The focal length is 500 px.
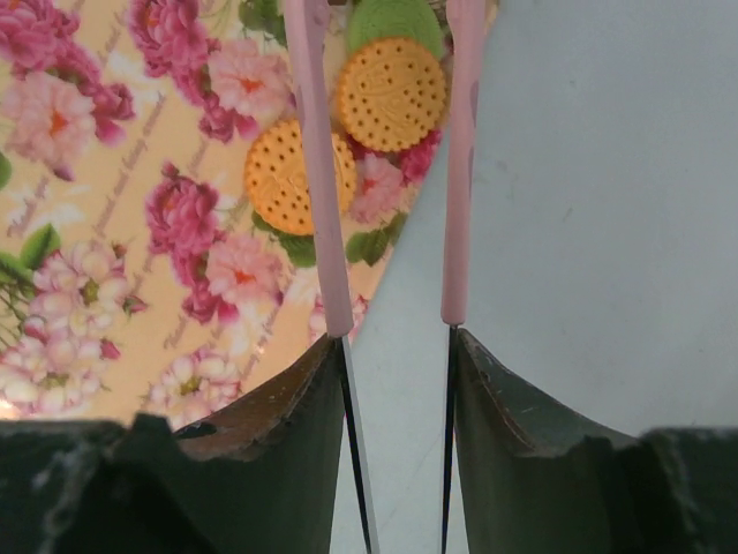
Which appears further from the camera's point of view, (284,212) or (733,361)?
(733,361)

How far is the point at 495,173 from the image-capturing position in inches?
10.15

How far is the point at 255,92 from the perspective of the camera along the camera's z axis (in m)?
0.211

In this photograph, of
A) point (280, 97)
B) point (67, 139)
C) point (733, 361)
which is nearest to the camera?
point (67, 139)

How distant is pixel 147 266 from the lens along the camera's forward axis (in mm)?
208

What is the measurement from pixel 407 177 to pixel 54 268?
150 millimetres

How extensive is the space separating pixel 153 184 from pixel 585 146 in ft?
0.731

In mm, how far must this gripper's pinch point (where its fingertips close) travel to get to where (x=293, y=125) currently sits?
107

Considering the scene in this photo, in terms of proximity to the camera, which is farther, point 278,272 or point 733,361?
point 733,361

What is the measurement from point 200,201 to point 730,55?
1.084 ft

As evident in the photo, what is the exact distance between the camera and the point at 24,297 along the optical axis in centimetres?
19.7

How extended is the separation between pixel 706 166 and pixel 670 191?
35 millimetres

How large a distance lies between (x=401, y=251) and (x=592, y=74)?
14.8 centimetres

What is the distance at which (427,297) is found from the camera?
0.256 m

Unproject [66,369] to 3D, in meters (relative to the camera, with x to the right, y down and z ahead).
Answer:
(-0.122, 0.037, 0.206)

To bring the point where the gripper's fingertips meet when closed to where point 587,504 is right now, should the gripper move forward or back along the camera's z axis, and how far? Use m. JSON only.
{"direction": "back", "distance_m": 0.103}

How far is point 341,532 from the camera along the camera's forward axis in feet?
0.853

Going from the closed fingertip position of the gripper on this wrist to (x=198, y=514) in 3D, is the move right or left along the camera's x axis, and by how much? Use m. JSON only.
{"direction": "left", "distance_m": 0.025}

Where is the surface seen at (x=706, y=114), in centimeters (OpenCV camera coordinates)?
(21.3, -10.3, 29.9)

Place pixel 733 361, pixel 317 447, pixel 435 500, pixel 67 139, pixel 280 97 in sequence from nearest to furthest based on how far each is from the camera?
pixel 317 447 < pixel 67 139 < pixel 280 97 < pixel 435 500 < pixel 733 361

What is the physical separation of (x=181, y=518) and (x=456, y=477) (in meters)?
0.257

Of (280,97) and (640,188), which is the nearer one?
(280,97)

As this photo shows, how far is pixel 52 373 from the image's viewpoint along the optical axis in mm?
205

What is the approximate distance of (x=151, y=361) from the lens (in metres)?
0.215

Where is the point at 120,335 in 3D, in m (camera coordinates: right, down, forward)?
(-0.102, 0.024, 0.210)

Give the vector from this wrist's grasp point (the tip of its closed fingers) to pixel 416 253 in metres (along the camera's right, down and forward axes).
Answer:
(0.016, -0.030, 0.101)

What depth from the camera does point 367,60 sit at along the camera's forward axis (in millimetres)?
205
